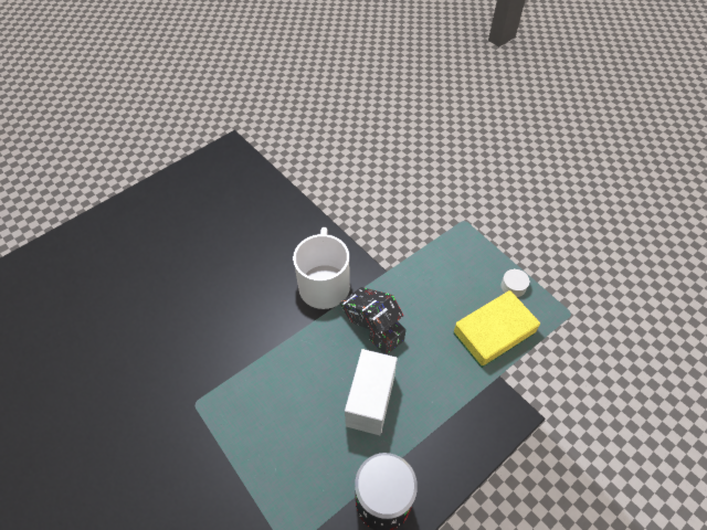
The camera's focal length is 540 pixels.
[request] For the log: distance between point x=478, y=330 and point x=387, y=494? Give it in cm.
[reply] 30 cm.
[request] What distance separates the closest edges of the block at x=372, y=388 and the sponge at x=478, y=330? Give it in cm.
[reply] 12 cm.
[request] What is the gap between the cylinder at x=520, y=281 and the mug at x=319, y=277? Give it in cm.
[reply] 26 cm.
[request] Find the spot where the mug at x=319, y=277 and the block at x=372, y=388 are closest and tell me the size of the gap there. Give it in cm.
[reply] 12 cm.
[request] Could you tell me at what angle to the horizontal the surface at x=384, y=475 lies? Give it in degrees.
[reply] 0 degrees.
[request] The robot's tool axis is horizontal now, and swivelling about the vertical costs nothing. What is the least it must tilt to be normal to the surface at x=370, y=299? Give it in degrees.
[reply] 48 degrees.
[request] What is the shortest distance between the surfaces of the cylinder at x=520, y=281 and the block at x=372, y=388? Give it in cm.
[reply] 24 cm.
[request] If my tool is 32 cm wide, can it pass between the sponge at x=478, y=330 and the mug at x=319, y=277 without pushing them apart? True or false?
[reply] False.
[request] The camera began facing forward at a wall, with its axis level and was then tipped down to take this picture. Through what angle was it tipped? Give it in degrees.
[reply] 56 degrees.
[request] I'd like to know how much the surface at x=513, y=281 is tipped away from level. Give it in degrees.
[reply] 1 degree.
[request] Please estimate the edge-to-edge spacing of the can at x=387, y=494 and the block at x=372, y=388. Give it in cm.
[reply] 5 cm.
